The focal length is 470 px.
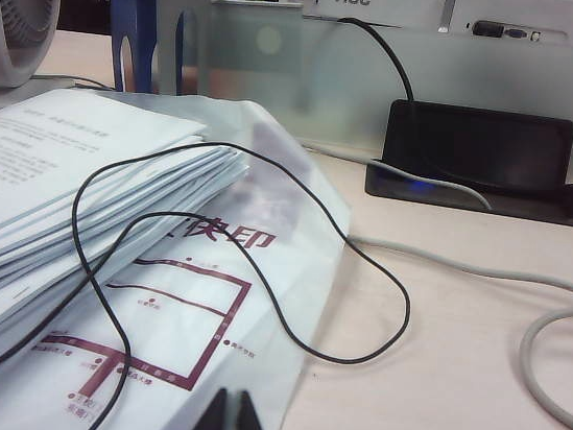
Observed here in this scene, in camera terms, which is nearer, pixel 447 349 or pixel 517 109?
pixel 447 349

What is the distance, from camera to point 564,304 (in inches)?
15.79

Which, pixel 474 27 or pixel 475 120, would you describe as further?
pixel 474 27

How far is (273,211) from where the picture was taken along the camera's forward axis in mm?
432

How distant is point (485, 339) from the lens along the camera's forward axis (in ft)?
1.165

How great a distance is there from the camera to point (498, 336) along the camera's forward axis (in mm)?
358

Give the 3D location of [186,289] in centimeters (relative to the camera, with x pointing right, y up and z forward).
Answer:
(-7.0, -5.2, 33.0)

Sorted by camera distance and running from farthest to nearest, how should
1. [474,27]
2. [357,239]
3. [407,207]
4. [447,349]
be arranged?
[474,27]
[407,207]
[357,239]
[447,349]

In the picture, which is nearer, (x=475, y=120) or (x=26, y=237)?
(x=26, y=237)

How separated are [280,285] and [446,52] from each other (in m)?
0.420

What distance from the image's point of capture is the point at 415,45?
60.8 centimetres

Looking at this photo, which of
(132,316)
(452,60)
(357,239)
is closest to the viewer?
(132,316)

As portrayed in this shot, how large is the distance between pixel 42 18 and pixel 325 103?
1.305 ft

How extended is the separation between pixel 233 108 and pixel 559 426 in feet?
1.305

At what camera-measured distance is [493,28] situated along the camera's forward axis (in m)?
0.724

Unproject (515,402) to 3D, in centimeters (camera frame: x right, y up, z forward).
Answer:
(14.5, -11.9, 30.6)

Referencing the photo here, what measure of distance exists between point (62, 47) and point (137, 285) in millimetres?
967

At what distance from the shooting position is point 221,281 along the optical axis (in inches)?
13.46

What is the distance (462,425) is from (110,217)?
26.1 centimetres

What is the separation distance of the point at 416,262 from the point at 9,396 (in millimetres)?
330

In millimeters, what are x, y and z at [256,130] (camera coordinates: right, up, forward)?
(-32, 89, 496)

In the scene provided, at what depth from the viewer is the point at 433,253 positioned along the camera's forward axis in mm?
439

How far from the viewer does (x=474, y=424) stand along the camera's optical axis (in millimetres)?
289
